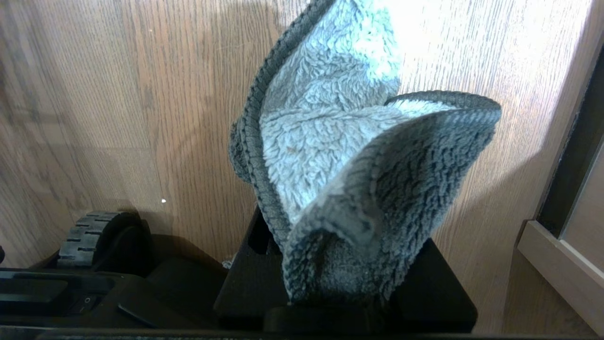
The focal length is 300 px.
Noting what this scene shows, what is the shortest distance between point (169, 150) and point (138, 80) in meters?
0.117

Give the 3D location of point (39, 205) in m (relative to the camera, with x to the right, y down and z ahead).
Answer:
(-0.488, 0.060, 0.564)

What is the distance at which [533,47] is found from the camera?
462mm

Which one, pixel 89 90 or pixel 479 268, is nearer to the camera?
pixel 89 90

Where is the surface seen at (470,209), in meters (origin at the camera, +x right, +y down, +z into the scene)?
(0.318, 0.069, 0.571)

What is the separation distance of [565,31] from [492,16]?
5.16 inches

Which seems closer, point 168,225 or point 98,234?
point 98,234

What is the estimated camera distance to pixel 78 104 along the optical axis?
0.480 metres

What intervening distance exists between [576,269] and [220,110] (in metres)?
0.651

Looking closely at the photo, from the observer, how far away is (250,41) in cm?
43.4

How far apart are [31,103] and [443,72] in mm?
648

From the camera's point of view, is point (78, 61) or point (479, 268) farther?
point (479, 268)

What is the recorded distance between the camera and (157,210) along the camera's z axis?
553 mm

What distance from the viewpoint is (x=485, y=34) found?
44.4 centimetres

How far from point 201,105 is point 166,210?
0.693 ft

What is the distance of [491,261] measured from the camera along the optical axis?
2.031ft

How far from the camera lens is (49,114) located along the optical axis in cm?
49.0

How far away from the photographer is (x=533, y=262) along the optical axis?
588mm

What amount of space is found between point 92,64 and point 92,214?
23.4cm

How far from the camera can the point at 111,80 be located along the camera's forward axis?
1.516ft

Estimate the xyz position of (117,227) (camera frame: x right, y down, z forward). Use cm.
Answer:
(-30.0, 8.8, 49.3)
